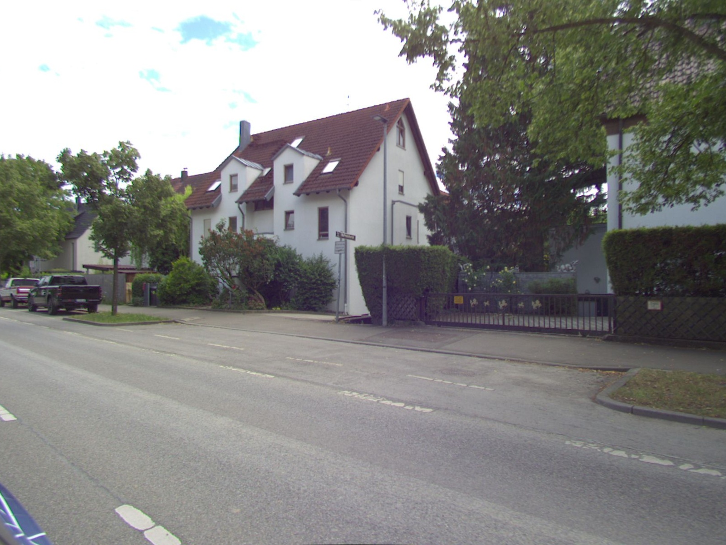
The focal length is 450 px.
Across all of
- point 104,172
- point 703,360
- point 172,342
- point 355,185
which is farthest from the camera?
point 355,185

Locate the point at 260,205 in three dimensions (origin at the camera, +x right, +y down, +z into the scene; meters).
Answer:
(-6.11, -3.88, 26.86)

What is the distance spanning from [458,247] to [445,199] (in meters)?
3.08

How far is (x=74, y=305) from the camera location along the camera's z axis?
21485mm

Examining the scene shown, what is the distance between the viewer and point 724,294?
9471 millimetres

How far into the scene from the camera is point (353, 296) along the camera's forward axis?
872 inches

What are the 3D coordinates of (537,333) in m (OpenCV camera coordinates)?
(4.28, 1.45, 11.14)

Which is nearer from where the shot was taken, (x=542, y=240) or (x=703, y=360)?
(x=703, y=360)

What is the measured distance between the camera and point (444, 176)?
63.3 feet

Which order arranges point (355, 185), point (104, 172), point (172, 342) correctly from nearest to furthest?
point (172, 342) < point (104, 172) < point (355, 185)

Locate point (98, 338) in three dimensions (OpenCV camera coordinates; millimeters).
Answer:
(-7336, 1769, 12490)

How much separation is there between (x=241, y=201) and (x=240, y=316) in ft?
28.6

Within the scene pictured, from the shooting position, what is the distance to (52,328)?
1543cm

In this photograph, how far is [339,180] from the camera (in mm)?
22041

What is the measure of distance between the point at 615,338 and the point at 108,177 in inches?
732

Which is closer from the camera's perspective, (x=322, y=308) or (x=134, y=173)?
(x=134, y=173)

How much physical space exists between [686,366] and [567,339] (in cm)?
293

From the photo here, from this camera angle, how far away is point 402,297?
531 inches

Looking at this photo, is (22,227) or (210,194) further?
(22,227)

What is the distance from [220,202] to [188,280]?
579 centimetres

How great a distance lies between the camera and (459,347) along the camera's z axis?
984 cm

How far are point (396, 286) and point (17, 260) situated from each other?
48.8m

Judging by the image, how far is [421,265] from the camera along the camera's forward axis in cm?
1290
